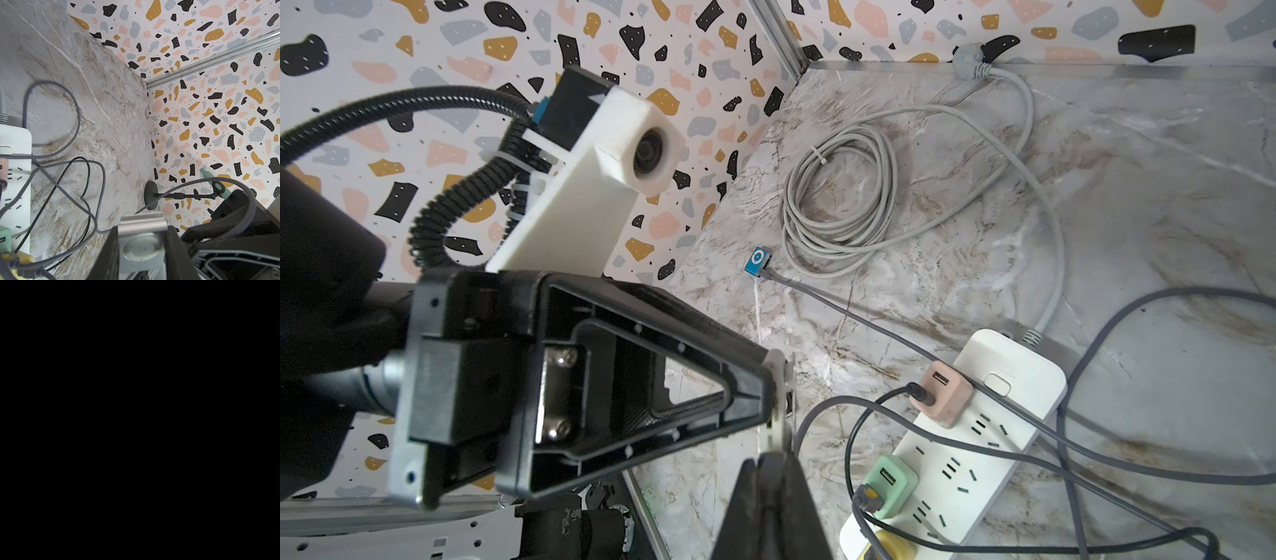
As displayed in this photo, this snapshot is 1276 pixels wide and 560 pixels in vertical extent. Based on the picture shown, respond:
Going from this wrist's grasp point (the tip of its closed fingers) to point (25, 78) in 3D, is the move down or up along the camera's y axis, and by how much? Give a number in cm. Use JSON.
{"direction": "up", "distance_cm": 16.6}

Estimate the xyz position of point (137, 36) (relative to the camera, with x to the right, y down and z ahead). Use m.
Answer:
(-0.007, -0.324, 0.541)

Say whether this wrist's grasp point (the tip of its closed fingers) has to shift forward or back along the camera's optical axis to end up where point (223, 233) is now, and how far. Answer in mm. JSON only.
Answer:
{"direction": "forward", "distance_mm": 26}

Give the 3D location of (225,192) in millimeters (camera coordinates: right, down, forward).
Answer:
(303, 175, 550)

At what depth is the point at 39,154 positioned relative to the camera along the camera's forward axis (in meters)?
0.313

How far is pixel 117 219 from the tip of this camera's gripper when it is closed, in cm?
43.6

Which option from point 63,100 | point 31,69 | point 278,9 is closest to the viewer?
point 31,69

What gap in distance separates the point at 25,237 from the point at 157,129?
67.7 cm

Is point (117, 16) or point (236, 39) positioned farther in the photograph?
point (236, 39)

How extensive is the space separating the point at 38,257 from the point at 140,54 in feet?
2.099

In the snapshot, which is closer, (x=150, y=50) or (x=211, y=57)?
(x=150, y=50)

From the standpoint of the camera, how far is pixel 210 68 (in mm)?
726

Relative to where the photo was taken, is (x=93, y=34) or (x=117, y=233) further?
(x=93, y=34)

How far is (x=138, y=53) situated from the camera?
61.1 cm

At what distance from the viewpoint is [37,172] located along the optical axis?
0.996 feet

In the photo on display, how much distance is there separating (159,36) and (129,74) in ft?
0.597

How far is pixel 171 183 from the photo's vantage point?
2.567ft

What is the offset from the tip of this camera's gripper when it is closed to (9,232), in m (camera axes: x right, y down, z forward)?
(-0.167, 0.056, 0.104)

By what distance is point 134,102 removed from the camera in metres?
0.681

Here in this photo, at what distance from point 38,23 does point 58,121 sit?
203mm

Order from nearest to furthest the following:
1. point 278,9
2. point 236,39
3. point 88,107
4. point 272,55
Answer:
1. point 88,107
2. point 278,9
3. point 236,39
4. point 272,55

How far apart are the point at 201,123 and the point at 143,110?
275 millimetres

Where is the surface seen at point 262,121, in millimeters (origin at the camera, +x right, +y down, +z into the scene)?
(496, -71, 635)

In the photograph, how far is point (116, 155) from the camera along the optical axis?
0.521m

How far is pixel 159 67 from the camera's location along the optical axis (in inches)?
27.63

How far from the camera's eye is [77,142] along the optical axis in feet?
1.297

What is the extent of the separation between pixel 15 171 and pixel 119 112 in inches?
14.68
